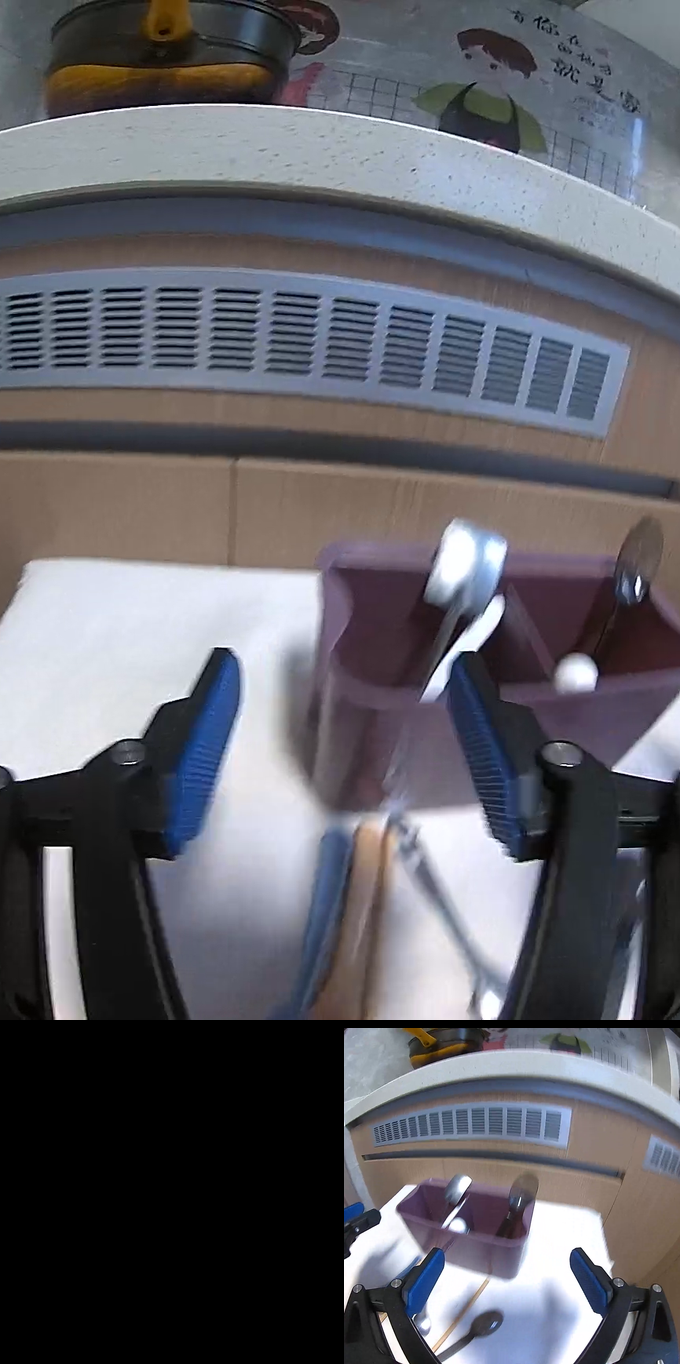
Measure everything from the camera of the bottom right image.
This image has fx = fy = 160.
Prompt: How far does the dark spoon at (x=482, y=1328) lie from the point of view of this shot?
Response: 140 mm.

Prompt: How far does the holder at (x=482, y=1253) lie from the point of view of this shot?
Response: 169 mm.

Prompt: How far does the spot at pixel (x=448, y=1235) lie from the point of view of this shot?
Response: 165 mm.

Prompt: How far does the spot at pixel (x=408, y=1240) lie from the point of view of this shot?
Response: 249 mm.

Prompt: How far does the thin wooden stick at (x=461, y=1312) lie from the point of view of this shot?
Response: 158 mm.

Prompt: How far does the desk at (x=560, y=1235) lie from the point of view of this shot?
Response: 275 mm.

